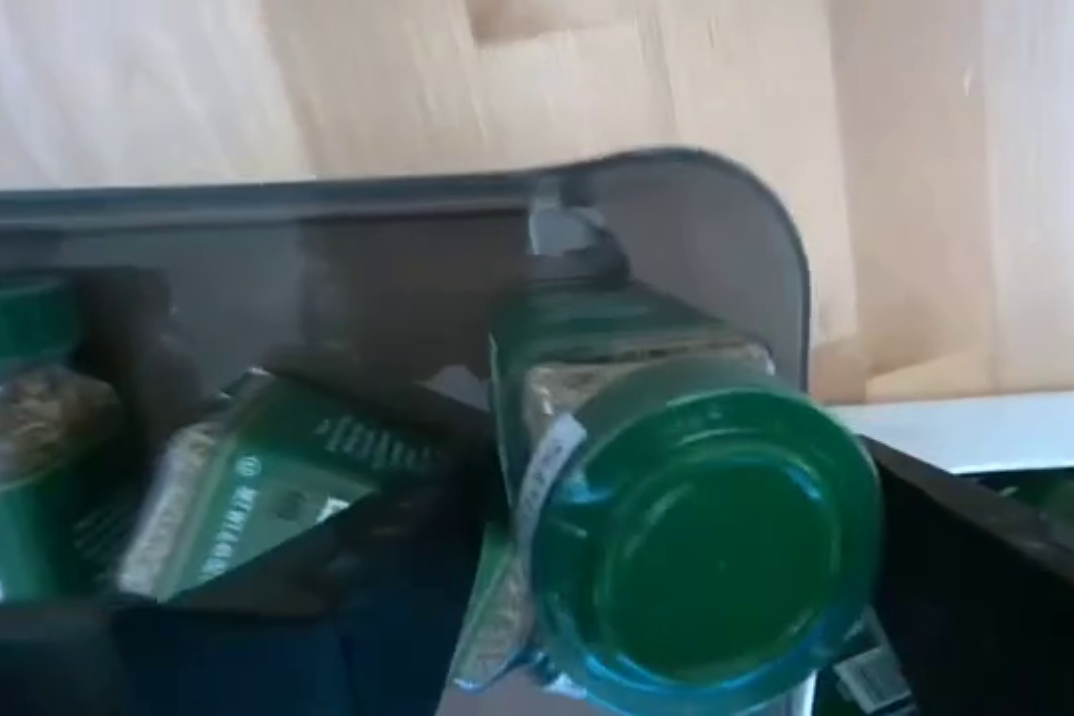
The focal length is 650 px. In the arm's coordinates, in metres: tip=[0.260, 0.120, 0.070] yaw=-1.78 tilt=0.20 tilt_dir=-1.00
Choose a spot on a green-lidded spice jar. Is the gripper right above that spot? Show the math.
Green-lidded spice jar: pixel (291, 454)
Where the gripper would land: (664, 468)
Error right in the picture ≈ -0.070 m
Error up in the picture ≈ -0.007 m (measured in the arm's xy plane; from this camera angle, the point appears above the landing spot)
Picture right, in the arm's axes = (cos(yaw), sin(yaw)) = (cos(-1.78), sin(-1.78)) = (-0.208, -0.978)
Picture up, in the arm's axes = (-sin(yaw), cos(yaw)) = (0.978, -0.208)
Move = error right × picture right + error up × picture up = -0.070 × (-0.208, -0.978) + (-0.007) × (0.978, -0.208) = (0.008, 0.070) m
Goal = tip + move = (0.260, 0.120) + (0.008, 0.070) = (0.268, 0.190) m
Length of the move = √(0.008² + 0.070²) = 0.070 m
Lined up (within 0.02 m)? 0.070 ≥ 0.02, so no
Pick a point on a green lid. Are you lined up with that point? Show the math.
Green lid: pixel (20, 307)
Where the gripper would land: (664, 468)
Error right in the picture ≈ -0.128 m
Error up in the picture ≈ 0.023 m
Picture right, in the arm's axes = (cos(yaw), sin(yaw)) = (cos(-1.78), sin(-1.78)) = (-0.208, -0.978)
Picture up, in the arm's axes = (-sin(yaw), cos(yaw)) = (0.978, -0.208)
Move = error right × picture right + error up × picture up = -0.128 × (-0.208, -0.978) + 0.023 × (0.978, -0.208) = (0.049, 0.120) m
Goal = tip + move = (0.260, 0.120) + (0.049, 0.120) = (0.309, 0.240) m
Length of the move = √(0.049² + 0.120²) = 0.130 m
Lined up (within 0.02 m)? 0.130 ≥ 0.02, so no
